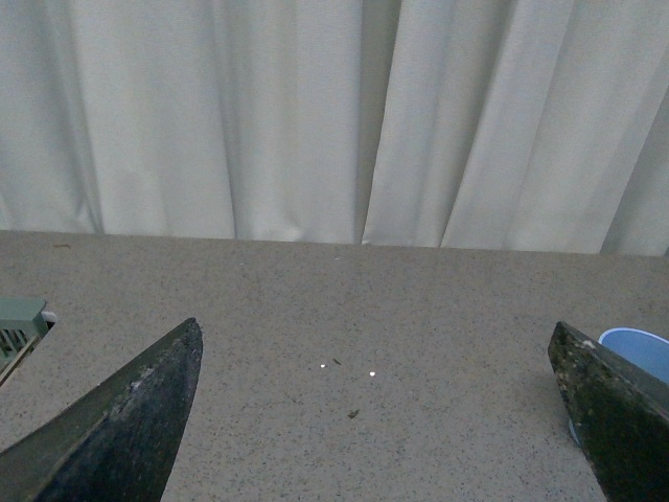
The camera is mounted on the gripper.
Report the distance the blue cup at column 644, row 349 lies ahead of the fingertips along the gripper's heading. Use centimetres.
The blue cup at column 644, row 349: 20.0 cm.
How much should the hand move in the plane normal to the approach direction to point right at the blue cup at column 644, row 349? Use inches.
Go 10.5 in right and 7.5 in down.
